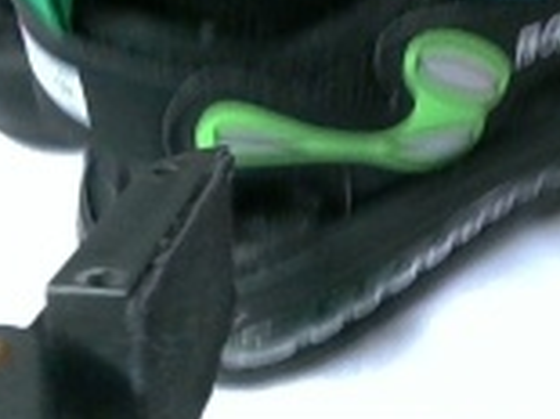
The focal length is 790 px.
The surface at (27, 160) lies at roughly 21.2cm from the camera.
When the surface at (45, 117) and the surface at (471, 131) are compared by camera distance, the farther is the surface at (45, 117).
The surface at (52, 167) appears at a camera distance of 20.8cm.
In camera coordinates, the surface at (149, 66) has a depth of 14.1cm.
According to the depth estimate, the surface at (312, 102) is 14.3cm from the camera.
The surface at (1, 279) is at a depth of 19.1cm.
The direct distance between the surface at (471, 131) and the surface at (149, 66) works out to 6.2cm.
